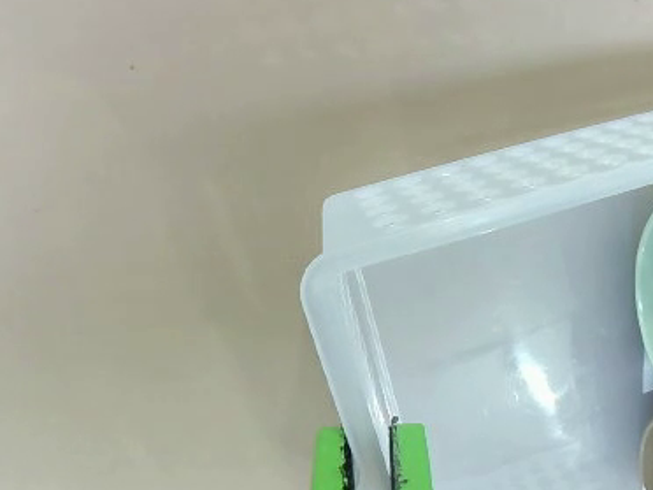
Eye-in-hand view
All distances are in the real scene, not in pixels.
Straight-line distance, point (81,51) to point (292,160)? Tell me briefly. -> Looks like 8.8 centimetres.
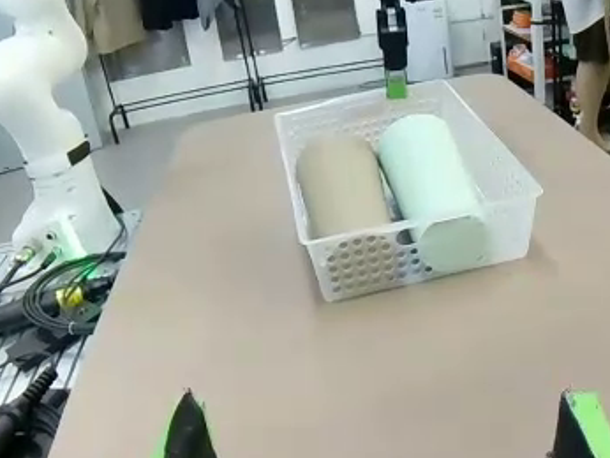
Straight-line distance, point (212,406) to the basket @ (413,259)? Tell me briefly. -> Looks like 20.8 centimetres.
